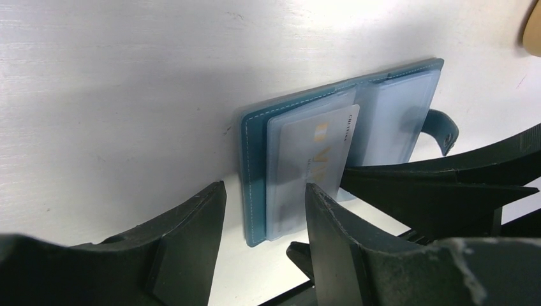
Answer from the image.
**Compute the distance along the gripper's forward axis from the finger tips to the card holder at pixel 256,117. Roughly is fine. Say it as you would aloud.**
Seventeen millimetres

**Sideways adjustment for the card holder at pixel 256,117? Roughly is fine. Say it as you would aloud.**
Left four millimetres

